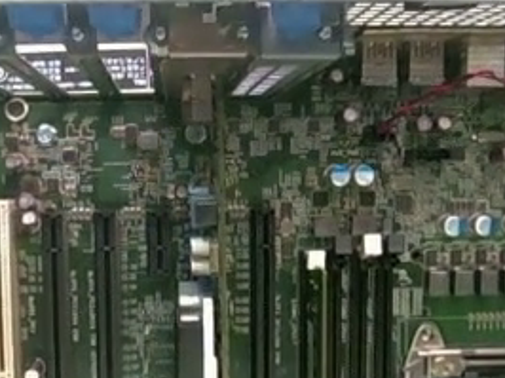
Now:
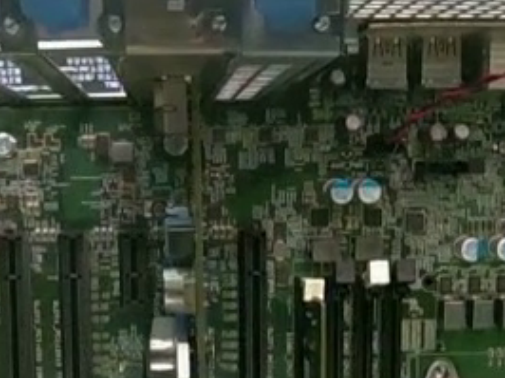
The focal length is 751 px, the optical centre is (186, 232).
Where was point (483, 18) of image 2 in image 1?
[461, 25]
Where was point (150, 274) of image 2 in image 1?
[173, 248]
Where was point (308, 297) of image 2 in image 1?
[311, 266]
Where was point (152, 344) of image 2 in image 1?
[182, 302]
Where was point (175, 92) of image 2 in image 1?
[202, 88]
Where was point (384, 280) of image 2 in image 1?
[377, 251]
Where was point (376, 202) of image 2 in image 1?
[370, 184]
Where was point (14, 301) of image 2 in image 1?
[54, 271]
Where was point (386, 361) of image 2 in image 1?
[379, 324]
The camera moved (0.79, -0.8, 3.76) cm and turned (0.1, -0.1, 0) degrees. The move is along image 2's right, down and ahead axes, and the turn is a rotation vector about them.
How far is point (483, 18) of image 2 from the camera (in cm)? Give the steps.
In image 1: (461, 25)
Lens distortion: small
With the camera's turn undone = (461, 25) rotated by (-0.1, 0.1, 0) degrees = (462, 26)
Disparity in x = 462 - 483 = -21 px
Pixels from centre = 462 - 186 = 276 px
Depth = (focal length · move right - pixels from centre · move ahead) / disparity = (751 · 0.79 - 276 · 3.76) / (-21) = (593.29 - 1037.76) / (-21) = -444.47 / (-21) = 21.2 cm
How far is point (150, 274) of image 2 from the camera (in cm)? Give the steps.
In image 1: (173, 248)
Lens distortion: small
With the camera's turn undone = (173, 248) rotated by (-0.1, 0.1, 0) degrees = (174, 249)
Disparity in y = 249 - 274 = -25 px
Pixels from centre = 249 - 232 = 17 px
Depth = (focal length · move down - pixels from centre · move ahead) / disparity = (751 · (-0.8) - 17 · 3.76) / (-25) = (-600.8 - 63.92) / (-25) = -664.72 / (-25) = 26.6 cm
